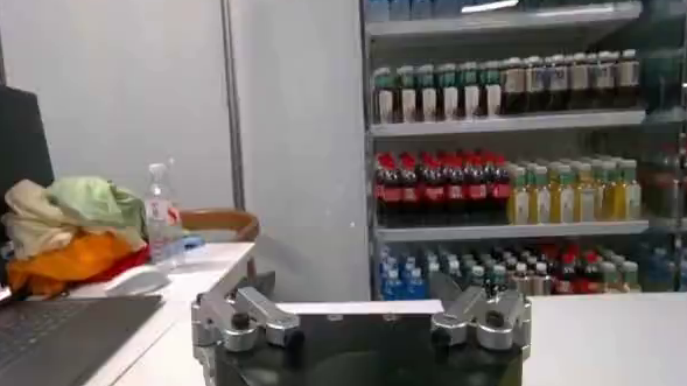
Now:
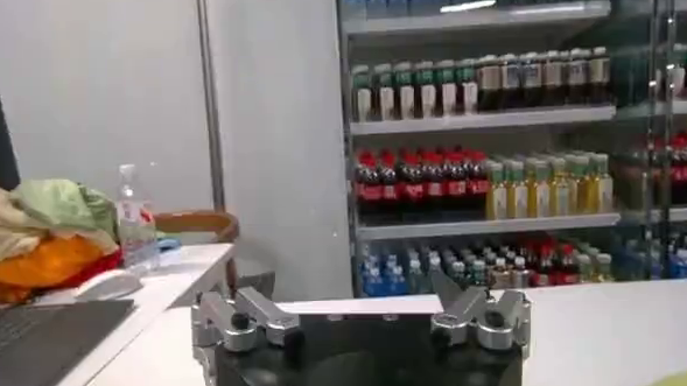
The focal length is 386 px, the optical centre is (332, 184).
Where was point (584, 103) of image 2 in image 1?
[612, 107]
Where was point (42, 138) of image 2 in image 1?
[71, 135]
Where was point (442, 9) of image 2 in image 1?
[463, 10]
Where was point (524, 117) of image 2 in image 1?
[548, 120]
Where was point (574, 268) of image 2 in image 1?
[598, 276]
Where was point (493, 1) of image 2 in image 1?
[516, 1]
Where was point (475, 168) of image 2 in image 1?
[496, 172]
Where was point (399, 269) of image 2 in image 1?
[418, 272]
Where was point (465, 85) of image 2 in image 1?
[489, 88]
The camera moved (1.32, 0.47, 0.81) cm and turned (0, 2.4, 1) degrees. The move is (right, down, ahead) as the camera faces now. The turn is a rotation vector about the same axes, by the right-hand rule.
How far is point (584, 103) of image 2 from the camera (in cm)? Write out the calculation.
In image 1: (612, 107)
Lens distortion: small
With the camera's turn undone = (612, 107) rotated by (0, -2.4, -1) degrees = (587, 105)
Disparity in x = 587 - 584 = 3 px, too small to triangulate
Depth by eye ≈ 132.4 cm
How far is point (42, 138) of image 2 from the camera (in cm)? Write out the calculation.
In image 1: (71, 135)
Lens distortion: small
With the camera's turn undone = (71, 135) rotated by (0, -2.4, -1) degrees = (46, 138)
Disparity in x = 46 - 42 = 4 px, too small to triangulate
Depth by eye ≈ 192.4 cm
